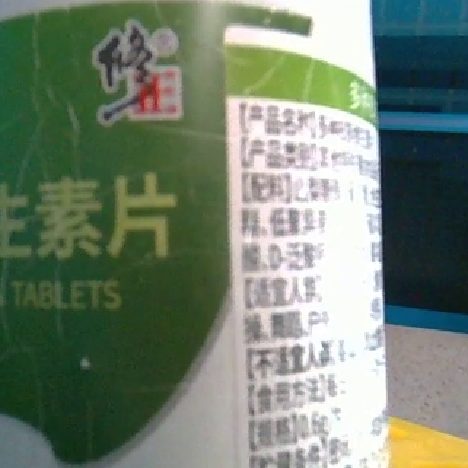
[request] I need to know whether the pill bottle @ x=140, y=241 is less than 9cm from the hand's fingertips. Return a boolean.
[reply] true
